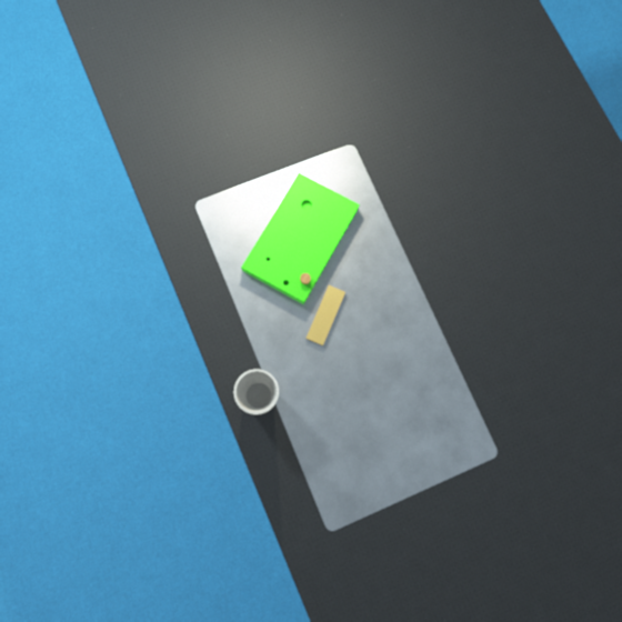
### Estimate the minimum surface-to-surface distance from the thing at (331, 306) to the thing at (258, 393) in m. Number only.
0.10

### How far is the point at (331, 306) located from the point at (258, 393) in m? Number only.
0.20

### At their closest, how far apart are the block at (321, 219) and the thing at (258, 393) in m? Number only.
0.15

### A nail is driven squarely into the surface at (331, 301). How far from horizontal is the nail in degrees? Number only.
90

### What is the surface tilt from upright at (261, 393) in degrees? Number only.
90

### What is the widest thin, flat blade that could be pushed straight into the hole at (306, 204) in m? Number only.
0.02

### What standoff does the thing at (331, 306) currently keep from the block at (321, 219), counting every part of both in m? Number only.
0.02

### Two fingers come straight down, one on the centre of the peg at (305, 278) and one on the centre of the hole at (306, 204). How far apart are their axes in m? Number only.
0.14

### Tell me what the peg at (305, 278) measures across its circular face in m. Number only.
0.02

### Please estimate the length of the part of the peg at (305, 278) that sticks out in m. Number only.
0.01

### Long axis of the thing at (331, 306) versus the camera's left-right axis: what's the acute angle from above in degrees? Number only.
67

